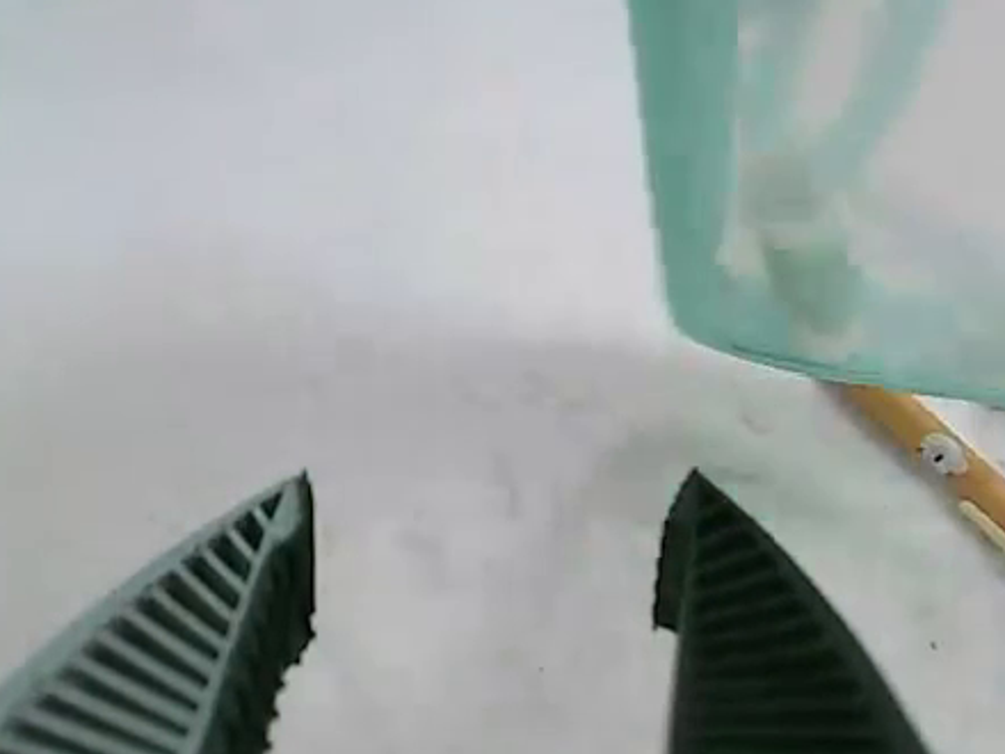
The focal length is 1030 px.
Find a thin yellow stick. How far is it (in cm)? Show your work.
Position in the image: (990, 494)
Edge pixels: (963, 517), (1002, 475)
Apparent size = sqrt((1002 - 963)^2 + (517 - 475)^2) = 57 px
Physical size: about 1.4 cm
Distance from the camera = focal length * physical size / apparent size = 1030 * 1.4 / 57 = 25.3 cm
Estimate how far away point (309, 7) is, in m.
0.389
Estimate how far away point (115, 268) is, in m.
0.324
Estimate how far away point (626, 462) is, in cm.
28.0
